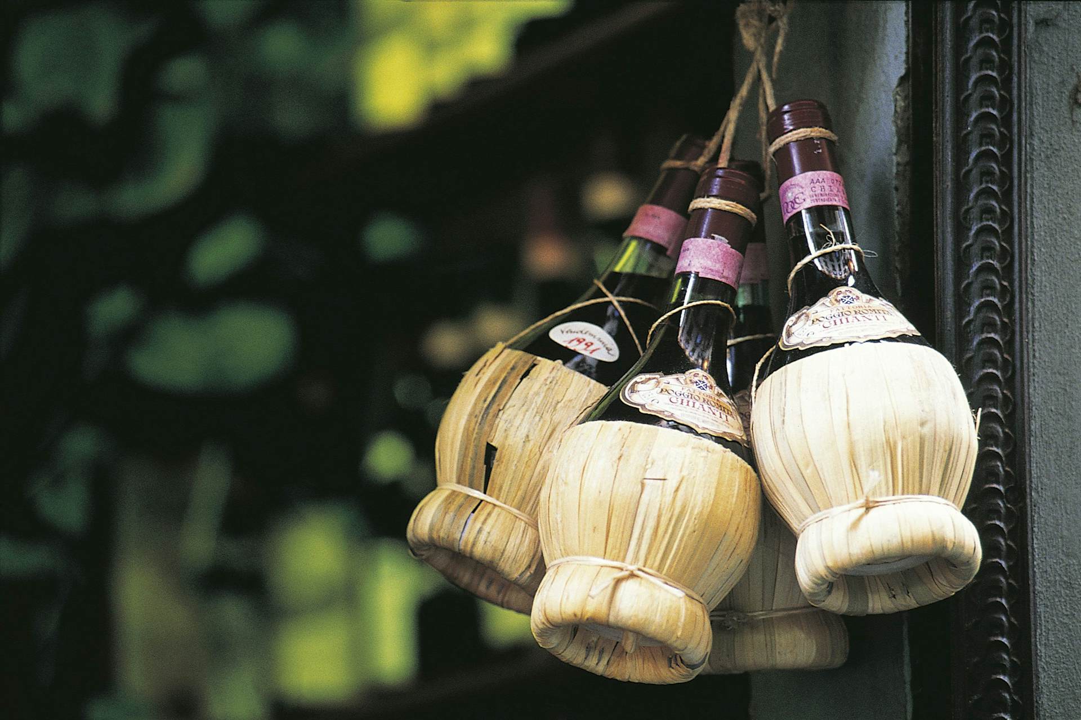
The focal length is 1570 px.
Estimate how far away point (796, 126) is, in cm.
96.6
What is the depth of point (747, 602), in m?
0.963
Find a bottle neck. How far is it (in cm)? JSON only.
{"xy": [817, 218], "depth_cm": 94.9}
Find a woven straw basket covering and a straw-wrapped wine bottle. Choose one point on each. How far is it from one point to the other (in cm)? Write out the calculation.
Woven straw basket covering: at (870, 475), depth ~ 84.1 cm
Straw-wrapped wine bottle: at (656, 479), depth ~ 85.6 cm
Difference across the image ~ 11.4 cm
Depth difference = 85.6 - 84.1 = 1.5 cm
Distance = sqrt(difference across the image**2 + depth difference**2) = sqrt(11.4**2 + 1.5**2) = 11.5 cm
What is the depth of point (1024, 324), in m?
1.045
